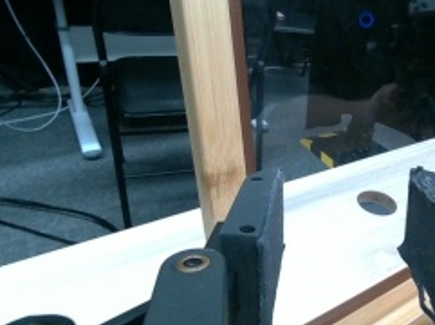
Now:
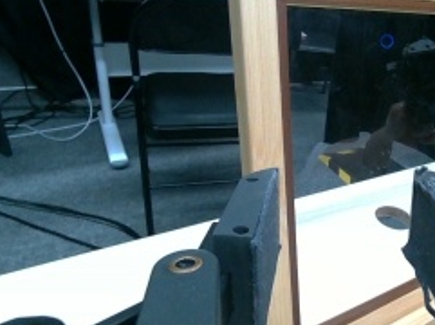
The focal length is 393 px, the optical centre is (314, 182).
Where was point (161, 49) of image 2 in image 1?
[128, 31]
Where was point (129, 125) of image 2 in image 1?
[100, 113]
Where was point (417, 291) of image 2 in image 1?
[404, 286]
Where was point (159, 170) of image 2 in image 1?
[135, 159]
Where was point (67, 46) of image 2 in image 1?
[30, 30]
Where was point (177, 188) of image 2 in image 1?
[155, 178]
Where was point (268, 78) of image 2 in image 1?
[219, 50]
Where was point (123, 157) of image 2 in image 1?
[96, 147]
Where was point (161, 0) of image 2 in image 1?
out of view
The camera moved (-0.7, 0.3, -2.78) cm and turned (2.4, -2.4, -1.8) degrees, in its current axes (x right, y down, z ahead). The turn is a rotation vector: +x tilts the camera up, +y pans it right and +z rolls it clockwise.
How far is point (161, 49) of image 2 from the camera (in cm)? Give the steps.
Same point in image 1: (128, 31)
Lens distortion: small
With the camera's turn undone = (128, 31) rotated by (-2.4, 2.4, 1.8) degrees = (155, 47)
Disparity in x = 155 - 161 = -6 px, too small to triangulate
Depth by eye ≈ 103.4 cm
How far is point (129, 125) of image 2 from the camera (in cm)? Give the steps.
Same point in image 1: (100, 113)
Lens distortion: small
With the camera's turn undone = (100, 113) rotated by (-2.4, 2.4, 1.8) degrees = (124, 125)
Disparity in x = 124 - 129 = -5 px, too small to triangulate
Depth by eye ≈ 189.1 cm
